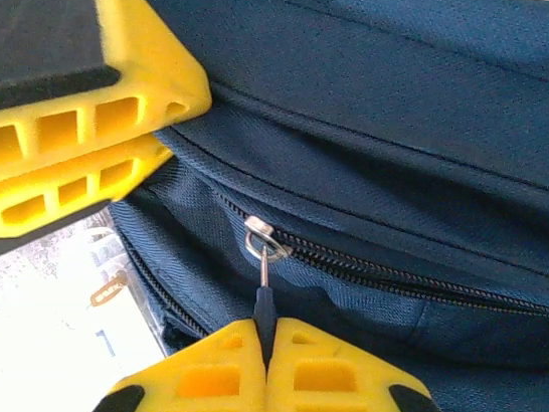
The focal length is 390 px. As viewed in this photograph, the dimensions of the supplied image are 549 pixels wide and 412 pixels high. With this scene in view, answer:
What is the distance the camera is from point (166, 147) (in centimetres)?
10.9

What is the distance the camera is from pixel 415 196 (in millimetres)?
106

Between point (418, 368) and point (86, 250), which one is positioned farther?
point (86, 250)

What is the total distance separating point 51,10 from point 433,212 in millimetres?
99

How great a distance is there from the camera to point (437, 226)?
10.4cm

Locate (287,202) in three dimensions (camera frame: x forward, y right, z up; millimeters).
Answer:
(102, 3, 1)

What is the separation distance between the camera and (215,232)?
0.127 m

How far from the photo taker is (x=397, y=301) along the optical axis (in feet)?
0.389

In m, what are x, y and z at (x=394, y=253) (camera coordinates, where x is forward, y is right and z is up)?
(0.110, 0.033, -0.013)

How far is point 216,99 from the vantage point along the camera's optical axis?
10.9cm

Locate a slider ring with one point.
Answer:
[262,239]

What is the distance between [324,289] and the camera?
0.126 meters

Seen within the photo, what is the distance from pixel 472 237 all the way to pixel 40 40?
0.352ft

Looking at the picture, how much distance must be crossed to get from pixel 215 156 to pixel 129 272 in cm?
14.4

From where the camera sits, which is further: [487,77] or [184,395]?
[487,77]

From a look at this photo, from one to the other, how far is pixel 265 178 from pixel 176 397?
57 mm

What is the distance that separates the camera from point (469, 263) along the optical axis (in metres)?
0.103

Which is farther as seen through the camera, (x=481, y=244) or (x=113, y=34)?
(x=481, y=244)
